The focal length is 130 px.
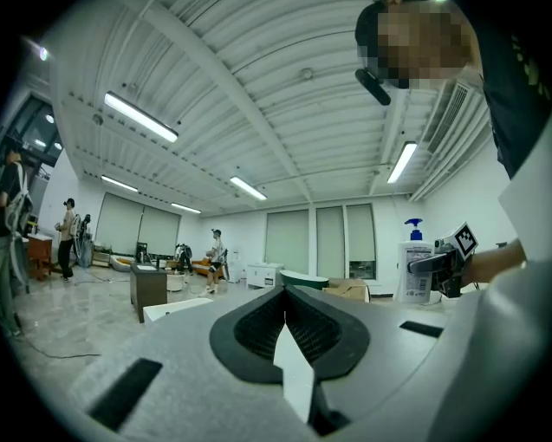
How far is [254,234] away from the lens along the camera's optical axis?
4.64 meters

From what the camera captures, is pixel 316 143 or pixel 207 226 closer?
pixel 316 143

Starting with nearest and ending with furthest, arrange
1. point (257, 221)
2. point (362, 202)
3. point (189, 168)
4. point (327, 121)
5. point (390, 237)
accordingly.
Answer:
1. point (327, 121)
2. point (189, 168)
3. point (390, 237)
4. point (362, 202)
5. point (257, 221)

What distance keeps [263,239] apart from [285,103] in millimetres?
3796

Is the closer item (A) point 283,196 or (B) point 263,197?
(B) point 263,197

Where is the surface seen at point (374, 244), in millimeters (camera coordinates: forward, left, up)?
(3032, -2684, -651)

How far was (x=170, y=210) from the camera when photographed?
16.477 ft

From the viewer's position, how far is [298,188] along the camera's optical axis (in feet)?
11.31

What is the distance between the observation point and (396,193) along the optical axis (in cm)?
269.8

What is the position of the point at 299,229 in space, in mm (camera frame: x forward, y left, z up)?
(4054, -733, -259)

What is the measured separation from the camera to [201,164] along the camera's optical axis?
247.3 cm

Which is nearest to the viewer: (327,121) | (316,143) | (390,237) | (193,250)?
(327,121)

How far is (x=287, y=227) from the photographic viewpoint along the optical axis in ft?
13.89

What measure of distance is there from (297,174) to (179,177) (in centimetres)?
299.8

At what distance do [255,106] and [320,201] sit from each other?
3179 millimetres

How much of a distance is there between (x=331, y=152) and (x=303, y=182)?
3.577ft

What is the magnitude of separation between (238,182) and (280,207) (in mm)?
2111

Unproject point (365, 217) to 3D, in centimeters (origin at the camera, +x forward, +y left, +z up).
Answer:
(328.9, -252.9, 11.3)

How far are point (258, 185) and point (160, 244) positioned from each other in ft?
17.45

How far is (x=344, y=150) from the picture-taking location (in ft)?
6.49

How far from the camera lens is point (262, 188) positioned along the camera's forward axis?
353.4 centimetres

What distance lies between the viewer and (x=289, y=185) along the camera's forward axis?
130.93 inches

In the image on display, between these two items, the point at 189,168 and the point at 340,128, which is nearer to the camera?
the point at 340,128
